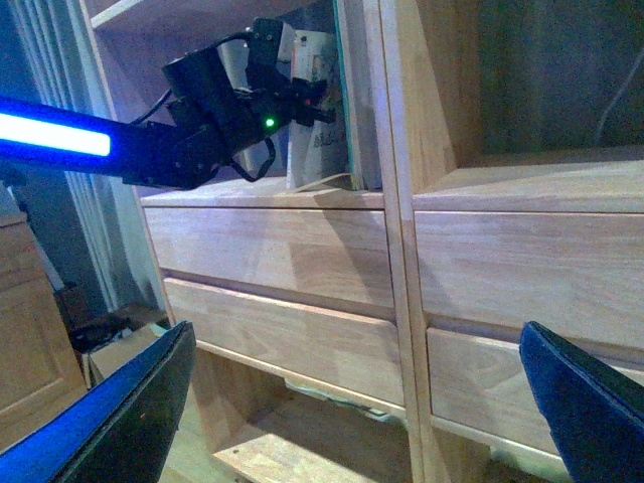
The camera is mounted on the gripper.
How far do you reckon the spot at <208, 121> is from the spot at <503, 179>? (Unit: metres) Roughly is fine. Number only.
0.34
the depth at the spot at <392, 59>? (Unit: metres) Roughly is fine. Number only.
0.42
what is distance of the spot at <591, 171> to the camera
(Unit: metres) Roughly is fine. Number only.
0.44
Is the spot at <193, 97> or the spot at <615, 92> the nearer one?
spot at <193, 97>
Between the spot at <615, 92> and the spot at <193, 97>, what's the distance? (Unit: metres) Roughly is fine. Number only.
0.61
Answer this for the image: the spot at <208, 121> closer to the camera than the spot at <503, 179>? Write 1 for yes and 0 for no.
1
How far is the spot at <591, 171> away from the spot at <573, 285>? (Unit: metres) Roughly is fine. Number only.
0.14
